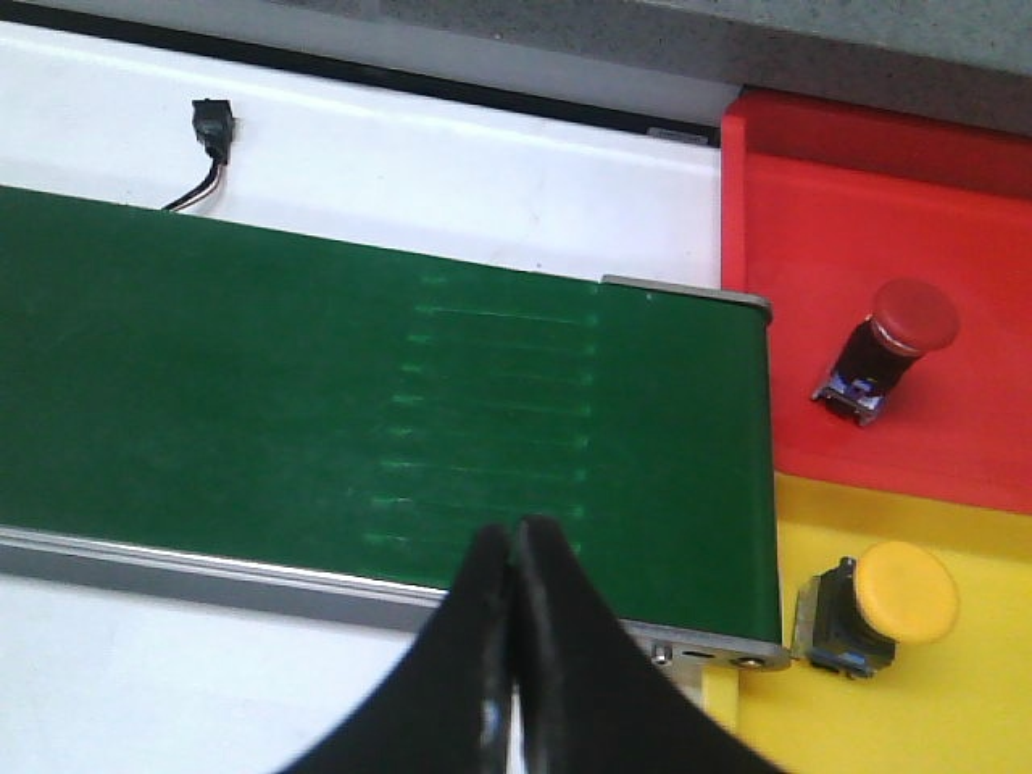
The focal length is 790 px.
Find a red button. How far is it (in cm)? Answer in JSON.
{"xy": [915, 313], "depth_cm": 35.8}
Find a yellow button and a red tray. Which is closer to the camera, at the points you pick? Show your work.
Yellow button: pixel (908, 600), depth: about 28.9 cm
Red tray: pixel (847, 197), depth: about 49.5 cm
Compare the depths: 28.9 < 49.5
Closer to the camera: yellow button
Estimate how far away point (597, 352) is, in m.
0.34
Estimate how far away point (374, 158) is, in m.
0.47
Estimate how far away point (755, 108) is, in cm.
47.6
